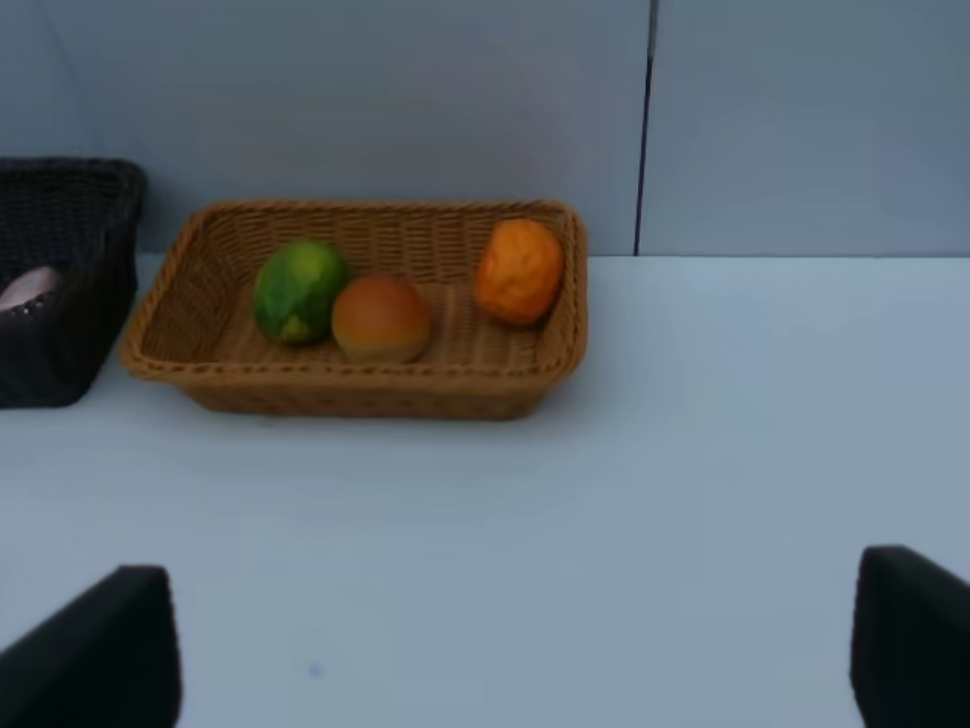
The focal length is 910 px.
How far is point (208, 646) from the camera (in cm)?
50.1
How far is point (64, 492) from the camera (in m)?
0.59
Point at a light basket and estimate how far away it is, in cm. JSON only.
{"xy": [366, 385], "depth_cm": 55.0}
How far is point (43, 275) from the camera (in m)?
0.66
